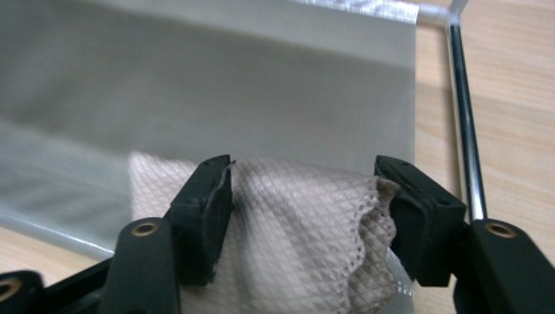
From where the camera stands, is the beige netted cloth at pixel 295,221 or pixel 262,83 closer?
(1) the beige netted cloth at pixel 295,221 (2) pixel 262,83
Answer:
1
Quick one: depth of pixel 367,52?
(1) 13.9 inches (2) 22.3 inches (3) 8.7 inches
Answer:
3
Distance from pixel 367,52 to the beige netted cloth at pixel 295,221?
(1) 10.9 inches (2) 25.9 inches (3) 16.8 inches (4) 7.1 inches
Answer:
4
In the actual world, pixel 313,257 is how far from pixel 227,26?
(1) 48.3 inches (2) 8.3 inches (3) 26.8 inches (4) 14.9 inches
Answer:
2
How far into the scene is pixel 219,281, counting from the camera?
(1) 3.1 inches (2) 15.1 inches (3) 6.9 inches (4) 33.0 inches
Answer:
1
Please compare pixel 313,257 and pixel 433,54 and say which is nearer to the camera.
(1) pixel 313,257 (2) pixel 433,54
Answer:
1
